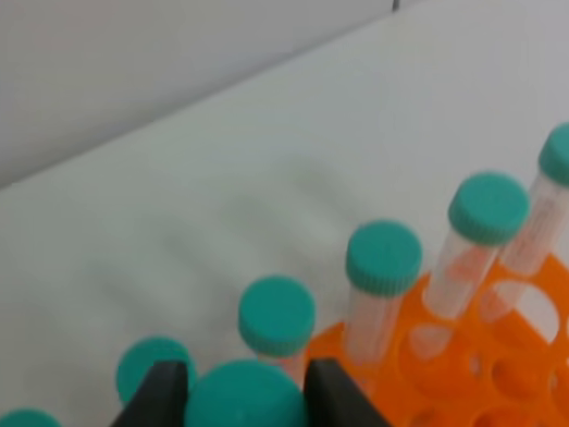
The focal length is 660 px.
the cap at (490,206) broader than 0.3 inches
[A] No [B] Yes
[B]
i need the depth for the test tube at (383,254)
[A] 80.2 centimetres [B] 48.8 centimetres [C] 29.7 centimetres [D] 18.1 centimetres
[D]
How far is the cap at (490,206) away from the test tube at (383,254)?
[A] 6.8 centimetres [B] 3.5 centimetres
[B]
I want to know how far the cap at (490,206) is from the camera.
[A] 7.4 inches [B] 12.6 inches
[A]
